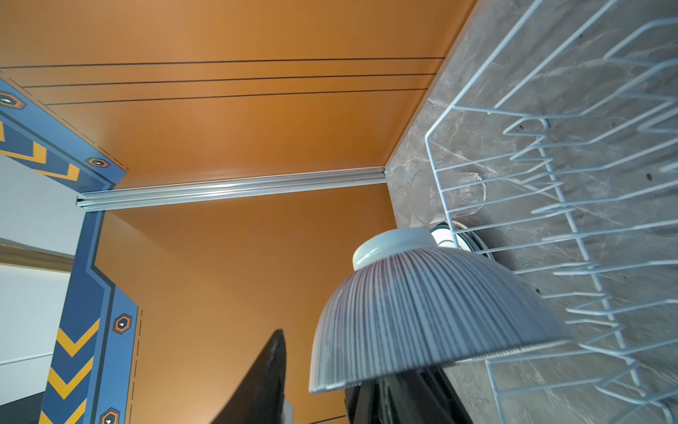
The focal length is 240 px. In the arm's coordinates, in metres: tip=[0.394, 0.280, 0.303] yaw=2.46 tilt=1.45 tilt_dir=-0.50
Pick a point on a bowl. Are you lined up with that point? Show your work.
Bowl: pixel (421, 311)
Going straight down, the gripper lands: right of the image
Error right in the image ≈ 0.006 m (as if seen from straight overhead; perspective puts the point's pixel left of the landing spot)
Error up in the image ≈ 0.024 m
Image right, in the arm's axes = (cos(yaw), sin(yaw)) = (cos(2.46), sin(2.46)) = (-0.777, 0.630)
Image up, in the arm's axes = (-sin(yaw), cos(yaw)) = (-0.630, -0.777)
Move = error right * image right + error up * image up = 0.006 * (-0.777, 0.630) + 0.024 * (-0.630, -0.777) = (-0.020, -0.015) m
Target = tip + move = (0.394, 0.280) + (-0.020, -0.015) = (0.374, 0.265) m
Distance to move = sqrt((-0.020)^2 + (-0.015)^2) = 0.025 m
Lined up (within 0.02 m)? 0.025 >= 0.02, so no
